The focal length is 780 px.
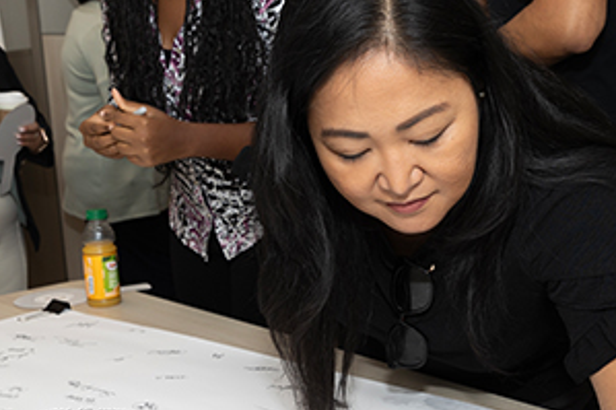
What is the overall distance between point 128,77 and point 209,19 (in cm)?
21

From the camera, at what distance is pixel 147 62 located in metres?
1.38

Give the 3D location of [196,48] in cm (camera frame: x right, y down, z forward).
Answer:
(-18, -25, 131)

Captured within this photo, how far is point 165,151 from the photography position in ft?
3.80

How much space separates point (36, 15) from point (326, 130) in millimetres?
2318

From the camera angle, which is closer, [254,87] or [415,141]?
[415,141]

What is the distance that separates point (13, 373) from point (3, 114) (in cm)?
92

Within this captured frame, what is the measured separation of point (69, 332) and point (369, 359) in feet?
1.50

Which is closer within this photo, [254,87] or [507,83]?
[507,83]

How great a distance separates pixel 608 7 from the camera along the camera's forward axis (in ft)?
4.19

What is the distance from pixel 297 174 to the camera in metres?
0.79

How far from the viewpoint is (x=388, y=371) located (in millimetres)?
945

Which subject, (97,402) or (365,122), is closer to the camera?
(365,122)

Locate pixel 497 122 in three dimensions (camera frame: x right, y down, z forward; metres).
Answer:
(0.18, -0.08, 0.73)

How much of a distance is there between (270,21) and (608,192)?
2.43 ft

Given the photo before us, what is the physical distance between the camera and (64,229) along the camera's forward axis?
9.31ft

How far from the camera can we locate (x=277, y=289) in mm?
841

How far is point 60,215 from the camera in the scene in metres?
2.85

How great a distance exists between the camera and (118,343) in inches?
43.0

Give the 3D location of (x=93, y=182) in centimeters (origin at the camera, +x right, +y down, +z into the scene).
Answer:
(-60, -6, 225)

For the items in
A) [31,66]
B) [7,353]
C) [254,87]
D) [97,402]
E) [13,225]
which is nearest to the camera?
[97,402]

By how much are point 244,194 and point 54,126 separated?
174 centimetres

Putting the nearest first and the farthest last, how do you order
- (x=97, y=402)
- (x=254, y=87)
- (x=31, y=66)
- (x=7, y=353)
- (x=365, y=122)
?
(x=365, y=122) < (x=97, y=402) < (x=7, y=353) < (x=254, y=87) < (x=31, y=66)
